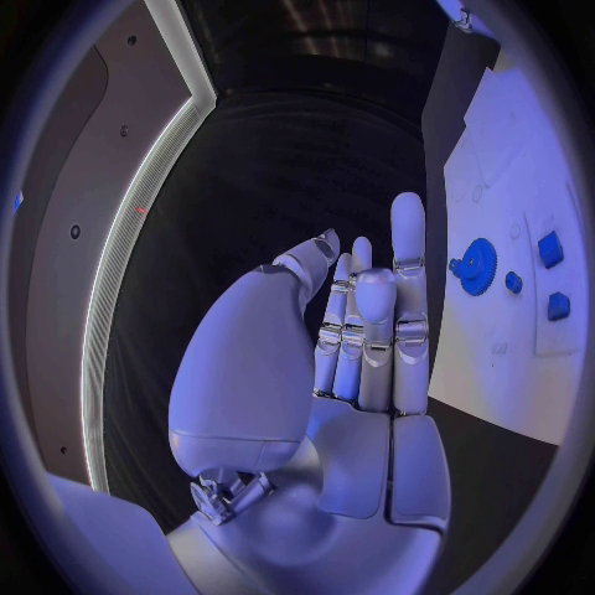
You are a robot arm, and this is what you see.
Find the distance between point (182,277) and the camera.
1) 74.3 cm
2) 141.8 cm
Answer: 1
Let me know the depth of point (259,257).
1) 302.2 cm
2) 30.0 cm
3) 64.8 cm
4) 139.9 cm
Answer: 3
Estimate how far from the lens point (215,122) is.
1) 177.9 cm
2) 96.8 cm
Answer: 2
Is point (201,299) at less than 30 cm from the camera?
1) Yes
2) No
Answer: 2
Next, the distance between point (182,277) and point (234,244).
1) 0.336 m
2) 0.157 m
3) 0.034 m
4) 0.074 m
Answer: 1
